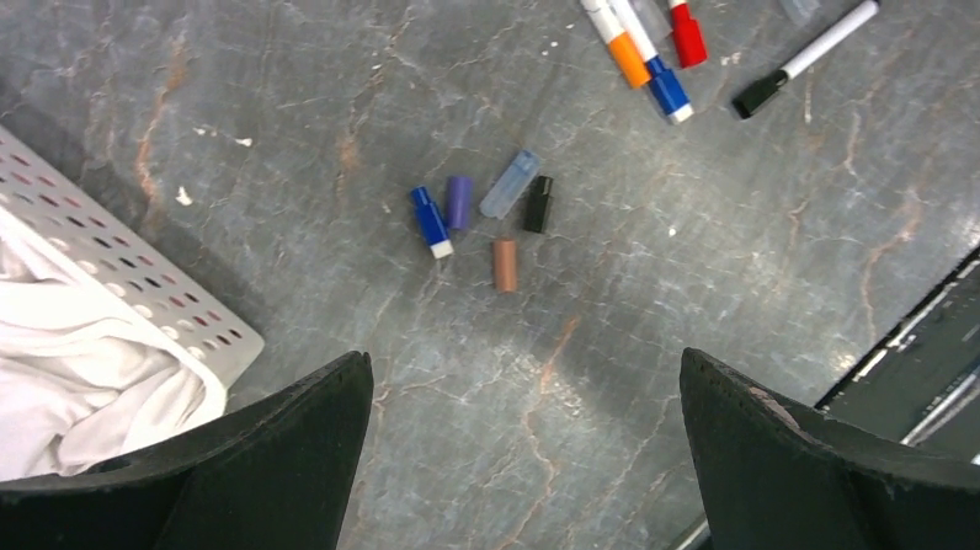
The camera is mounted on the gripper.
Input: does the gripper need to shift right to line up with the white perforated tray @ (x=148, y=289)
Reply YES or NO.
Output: NO.
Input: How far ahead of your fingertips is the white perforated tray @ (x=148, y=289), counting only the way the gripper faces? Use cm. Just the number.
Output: 8.8
